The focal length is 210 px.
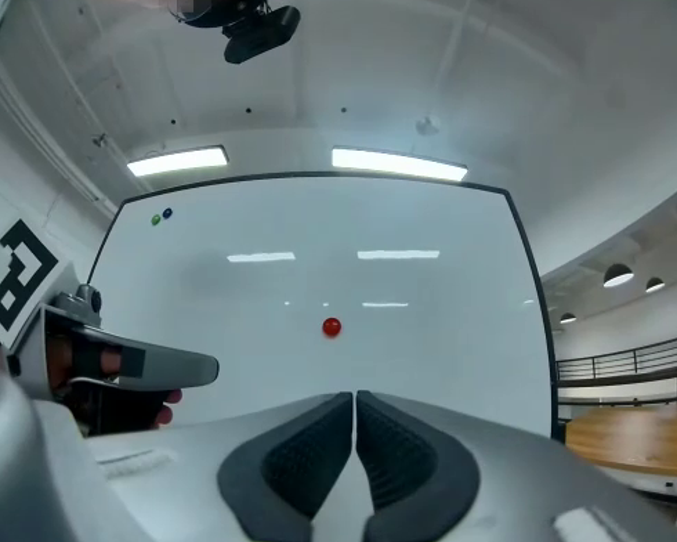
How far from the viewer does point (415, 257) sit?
14.70 inches

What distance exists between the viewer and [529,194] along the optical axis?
216.6cm

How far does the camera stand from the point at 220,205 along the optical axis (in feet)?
1.473

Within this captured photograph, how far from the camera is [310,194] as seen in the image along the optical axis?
44.7 cm

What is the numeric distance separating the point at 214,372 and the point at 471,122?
276.0cm

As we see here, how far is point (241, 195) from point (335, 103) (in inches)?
80.11

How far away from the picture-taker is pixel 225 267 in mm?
382

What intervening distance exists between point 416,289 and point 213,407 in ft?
1.310

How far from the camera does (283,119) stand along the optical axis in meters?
1.947

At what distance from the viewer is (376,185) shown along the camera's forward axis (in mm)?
451

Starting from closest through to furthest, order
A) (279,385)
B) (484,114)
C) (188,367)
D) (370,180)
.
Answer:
1. (188,367)
2. (279,385)
3. (370,180)
4. (484,114)

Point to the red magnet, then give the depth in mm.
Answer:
[332,328], 327 mm

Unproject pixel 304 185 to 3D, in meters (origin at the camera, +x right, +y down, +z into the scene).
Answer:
(-0.077, -0.193, 0.459)

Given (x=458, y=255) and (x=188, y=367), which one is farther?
(x=458, y=255)

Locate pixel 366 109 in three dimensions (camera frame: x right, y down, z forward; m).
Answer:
(0.266, -1.651, 1.855)

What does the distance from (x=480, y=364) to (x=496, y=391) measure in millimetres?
59

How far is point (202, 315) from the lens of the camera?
1.126 ft
